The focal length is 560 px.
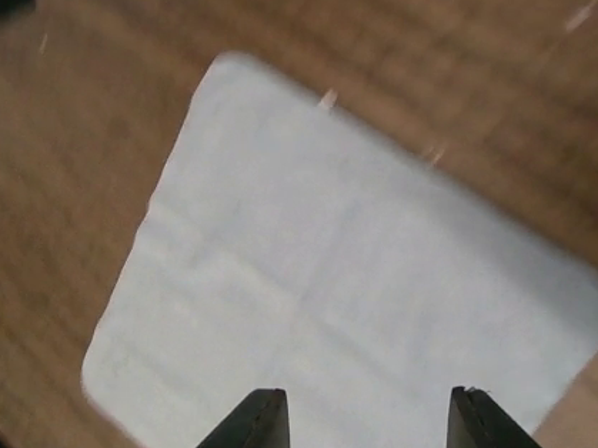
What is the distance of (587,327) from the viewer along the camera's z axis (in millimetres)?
131

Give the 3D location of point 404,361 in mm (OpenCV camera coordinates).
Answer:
(30, 39, 155)

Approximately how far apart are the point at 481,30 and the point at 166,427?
0.541 feet

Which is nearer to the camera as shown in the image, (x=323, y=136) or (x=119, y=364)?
(x=323, y=136)

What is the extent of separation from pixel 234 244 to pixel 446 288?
0.07 meters

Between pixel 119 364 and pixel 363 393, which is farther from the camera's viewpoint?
pixel 119 364

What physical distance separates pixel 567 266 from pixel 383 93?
65 millimetres

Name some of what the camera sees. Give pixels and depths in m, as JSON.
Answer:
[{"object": "cloth", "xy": [334, 280], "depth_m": 0.162}]

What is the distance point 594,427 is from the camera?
13.4 cm

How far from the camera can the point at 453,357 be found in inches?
5.84

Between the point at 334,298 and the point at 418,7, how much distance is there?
0.273 ft

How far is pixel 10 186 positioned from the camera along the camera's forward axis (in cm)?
22.1

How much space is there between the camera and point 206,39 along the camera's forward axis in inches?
6.76

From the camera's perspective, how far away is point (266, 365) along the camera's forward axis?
178mm

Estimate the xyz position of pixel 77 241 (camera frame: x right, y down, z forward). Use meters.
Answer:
(-0.079, 0.006, 0.209)

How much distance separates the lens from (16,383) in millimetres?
236

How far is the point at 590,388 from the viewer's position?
0.436 ft

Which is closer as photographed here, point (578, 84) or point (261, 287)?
point (578, 84)
